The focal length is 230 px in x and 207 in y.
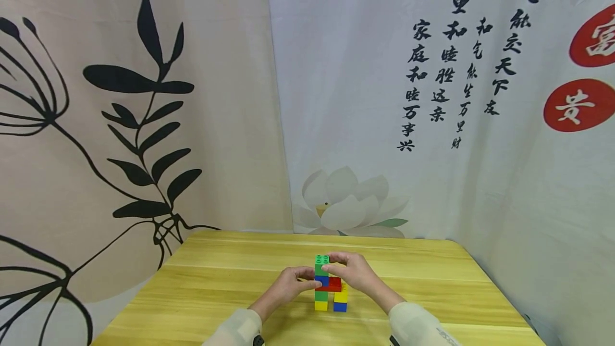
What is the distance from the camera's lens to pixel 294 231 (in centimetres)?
85.9

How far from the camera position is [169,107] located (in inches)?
25.58

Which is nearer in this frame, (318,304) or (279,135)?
(318,304)

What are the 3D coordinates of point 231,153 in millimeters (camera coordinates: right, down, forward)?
(-250, -68, 714)

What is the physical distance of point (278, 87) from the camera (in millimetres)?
618

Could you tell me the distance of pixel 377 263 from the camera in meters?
0.732

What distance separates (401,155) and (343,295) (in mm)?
462

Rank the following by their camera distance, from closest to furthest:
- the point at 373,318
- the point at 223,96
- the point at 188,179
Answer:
the point at 373,318, the point at 223,96, the point at 188,179

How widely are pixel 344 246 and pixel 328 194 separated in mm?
215

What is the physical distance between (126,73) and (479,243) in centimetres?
112.0

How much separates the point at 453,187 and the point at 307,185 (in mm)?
479

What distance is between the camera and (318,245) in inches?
31.78

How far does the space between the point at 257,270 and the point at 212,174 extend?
1.189 feet

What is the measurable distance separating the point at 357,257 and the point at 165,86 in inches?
26.98

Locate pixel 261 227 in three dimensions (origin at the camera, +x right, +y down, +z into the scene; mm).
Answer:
(-189, 227, 864)

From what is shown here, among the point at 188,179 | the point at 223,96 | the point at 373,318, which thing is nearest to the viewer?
the point at 373,318

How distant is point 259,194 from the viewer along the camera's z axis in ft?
2.588

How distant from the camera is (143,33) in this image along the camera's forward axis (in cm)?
55.3

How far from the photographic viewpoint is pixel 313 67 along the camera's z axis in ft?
1.966

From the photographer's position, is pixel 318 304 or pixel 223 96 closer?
pixel 318 304

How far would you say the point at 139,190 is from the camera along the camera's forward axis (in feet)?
1.957

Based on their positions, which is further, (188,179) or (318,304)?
(188,179)

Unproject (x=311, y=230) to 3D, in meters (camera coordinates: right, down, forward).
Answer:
(-0.002, 0.235, 0.858)
